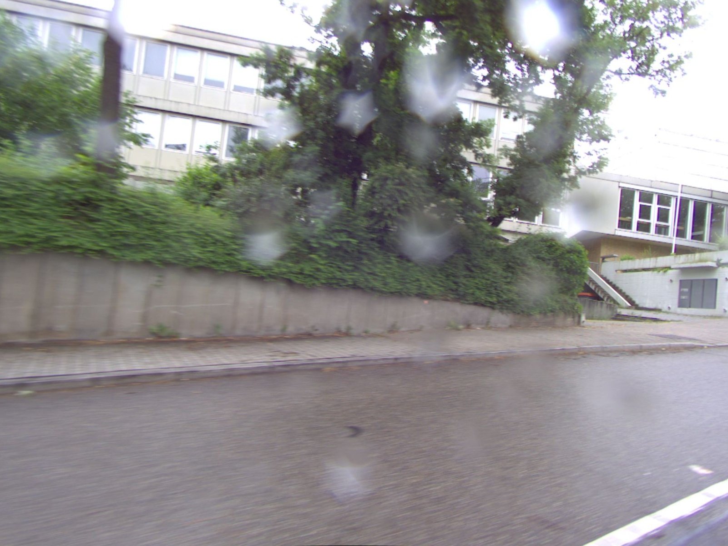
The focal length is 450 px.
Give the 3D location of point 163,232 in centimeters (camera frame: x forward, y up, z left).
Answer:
(765, 67, 347)

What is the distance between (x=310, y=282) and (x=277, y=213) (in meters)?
1.48

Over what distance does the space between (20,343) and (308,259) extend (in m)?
4.88

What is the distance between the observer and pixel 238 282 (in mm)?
8160

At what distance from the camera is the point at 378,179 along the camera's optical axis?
10.2 m

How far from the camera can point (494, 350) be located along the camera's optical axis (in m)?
8.42

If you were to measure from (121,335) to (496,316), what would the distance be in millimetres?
9176

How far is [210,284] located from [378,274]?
3.81 meters

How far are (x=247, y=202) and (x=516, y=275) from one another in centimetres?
810

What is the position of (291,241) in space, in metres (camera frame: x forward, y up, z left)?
(8.88, 0.59, 1.44)

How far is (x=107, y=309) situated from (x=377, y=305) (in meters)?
5.29

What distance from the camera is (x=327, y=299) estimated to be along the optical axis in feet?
30.4

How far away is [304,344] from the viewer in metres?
7.94

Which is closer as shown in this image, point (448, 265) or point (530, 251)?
point (448, 265)

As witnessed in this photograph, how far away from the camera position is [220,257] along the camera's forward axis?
7948 millimetres

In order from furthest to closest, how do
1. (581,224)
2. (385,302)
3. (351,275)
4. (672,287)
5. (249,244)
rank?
1. (581,224)
2. (672,287)
3. (385,302)
4. (351,275)
5. (249,244)

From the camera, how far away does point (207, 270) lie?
791 centimetres

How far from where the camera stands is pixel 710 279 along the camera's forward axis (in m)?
24.1

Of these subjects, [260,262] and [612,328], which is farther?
[612,328]

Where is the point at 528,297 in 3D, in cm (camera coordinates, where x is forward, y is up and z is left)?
(1305, -67, -475)

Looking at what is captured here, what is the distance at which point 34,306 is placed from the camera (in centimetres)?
654

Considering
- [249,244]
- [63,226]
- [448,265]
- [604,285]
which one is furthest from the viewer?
[604,285]

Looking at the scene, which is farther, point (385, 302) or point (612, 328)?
point (612, 328)
